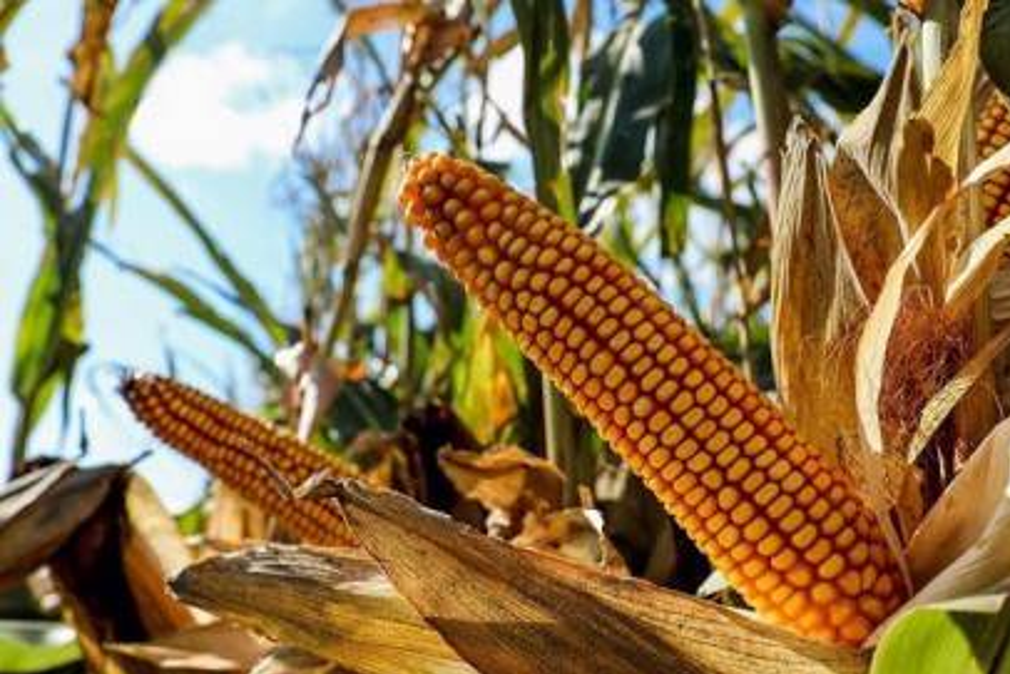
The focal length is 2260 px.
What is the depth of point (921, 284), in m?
0.667
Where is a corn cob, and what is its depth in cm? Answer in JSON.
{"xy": [665, 404], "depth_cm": 65.0}
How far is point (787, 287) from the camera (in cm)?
69.5
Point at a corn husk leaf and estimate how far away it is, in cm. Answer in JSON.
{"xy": [334, 615], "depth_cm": 67.5}
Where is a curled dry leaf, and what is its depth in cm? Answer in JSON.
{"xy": [814, 304], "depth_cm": 69.0}
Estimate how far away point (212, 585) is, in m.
0.675
